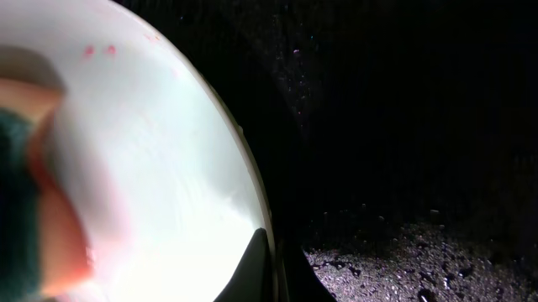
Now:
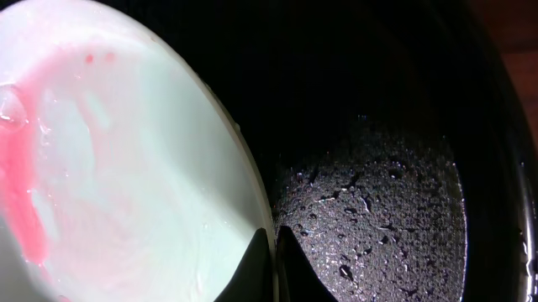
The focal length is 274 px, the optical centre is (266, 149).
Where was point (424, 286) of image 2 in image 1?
out of view
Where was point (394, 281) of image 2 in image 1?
out of view
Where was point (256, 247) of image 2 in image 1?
on the gripper
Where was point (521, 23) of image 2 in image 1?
out of view
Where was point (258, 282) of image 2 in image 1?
on the gripper
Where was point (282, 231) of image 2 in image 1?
on the gripper
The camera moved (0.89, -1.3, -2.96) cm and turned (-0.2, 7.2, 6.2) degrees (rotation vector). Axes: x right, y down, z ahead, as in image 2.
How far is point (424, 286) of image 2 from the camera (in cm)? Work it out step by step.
Same point in image 1: out of view, so can't triangulate
Depth by eye ≈ 11.8 cm
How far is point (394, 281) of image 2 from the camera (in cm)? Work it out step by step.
Same point in image 1: out of view, so can't triangulate
Depth by eye ≈ 12.1 cm
